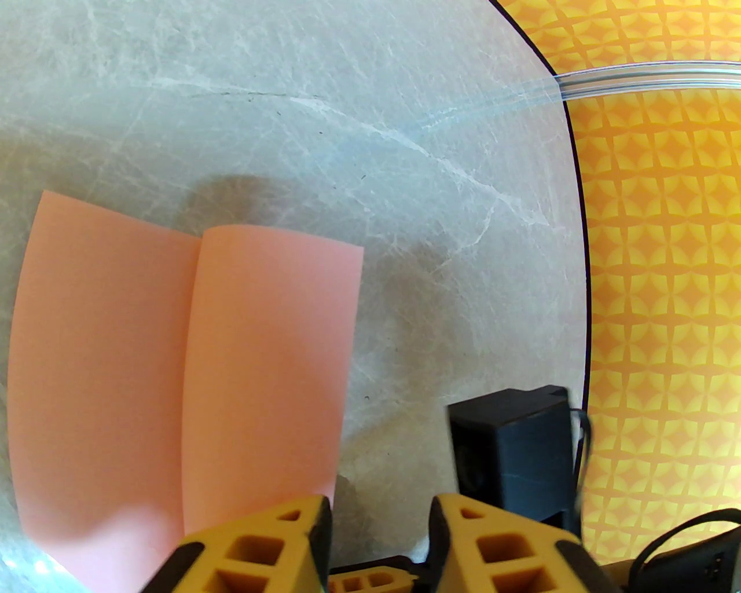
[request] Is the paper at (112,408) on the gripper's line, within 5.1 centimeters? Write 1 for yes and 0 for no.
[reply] 0
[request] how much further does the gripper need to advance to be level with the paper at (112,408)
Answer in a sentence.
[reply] In the gripper's forward direction, the gap from the tips to the paper at (112,408) measures 0.005 meters.
